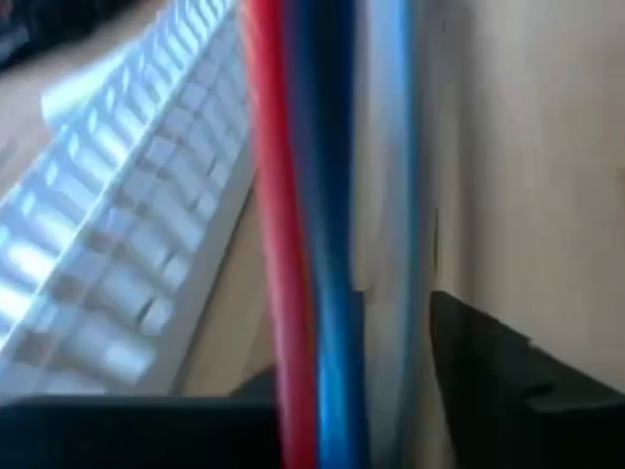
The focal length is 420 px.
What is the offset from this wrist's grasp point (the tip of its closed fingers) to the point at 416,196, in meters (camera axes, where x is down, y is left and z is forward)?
(-0.033, -0.015, 0.036)

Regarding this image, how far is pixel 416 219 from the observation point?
0.137 m

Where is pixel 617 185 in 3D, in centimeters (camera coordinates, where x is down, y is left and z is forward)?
(-1.5, -9.1, 11.6)

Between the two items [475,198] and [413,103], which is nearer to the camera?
[475,198]

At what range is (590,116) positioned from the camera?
0.136 metres

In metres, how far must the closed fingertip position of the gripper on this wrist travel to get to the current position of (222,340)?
0.058

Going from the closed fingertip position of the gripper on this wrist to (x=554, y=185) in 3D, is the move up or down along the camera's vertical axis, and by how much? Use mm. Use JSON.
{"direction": "up", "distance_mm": 35}

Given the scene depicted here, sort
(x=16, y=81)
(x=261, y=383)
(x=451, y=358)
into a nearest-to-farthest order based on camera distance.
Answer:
(x=261, y=383), (x=451, y=358), (x=16, y=81)

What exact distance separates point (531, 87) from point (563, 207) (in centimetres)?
6.2

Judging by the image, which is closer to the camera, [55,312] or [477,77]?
[55,312]

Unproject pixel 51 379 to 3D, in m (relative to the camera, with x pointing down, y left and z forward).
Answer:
(0.034, 0.061, 0.105)

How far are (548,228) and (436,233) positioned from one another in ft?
0.107

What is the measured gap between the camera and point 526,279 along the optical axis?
0.110m

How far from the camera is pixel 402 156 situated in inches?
6.06

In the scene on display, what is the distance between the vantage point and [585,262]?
0.106m

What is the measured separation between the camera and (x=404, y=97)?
6.85 inches

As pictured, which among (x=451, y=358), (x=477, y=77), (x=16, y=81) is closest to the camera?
(x=451, y=358)

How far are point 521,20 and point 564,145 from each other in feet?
0.286

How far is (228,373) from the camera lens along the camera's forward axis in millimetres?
127

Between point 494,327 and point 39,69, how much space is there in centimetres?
45.1

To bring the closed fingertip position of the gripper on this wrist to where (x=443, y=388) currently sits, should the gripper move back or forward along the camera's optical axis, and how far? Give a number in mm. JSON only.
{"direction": "back", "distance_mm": 17}

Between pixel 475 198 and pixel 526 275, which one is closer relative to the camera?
pixel 526 275

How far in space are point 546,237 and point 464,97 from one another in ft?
0.252

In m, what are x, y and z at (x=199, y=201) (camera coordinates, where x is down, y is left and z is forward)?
(-0.011, 0.039, 0.151)

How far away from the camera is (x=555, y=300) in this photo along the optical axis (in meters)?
0.104

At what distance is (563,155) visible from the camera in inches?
5.14

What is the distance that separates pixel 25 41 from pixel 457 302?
1.574ft
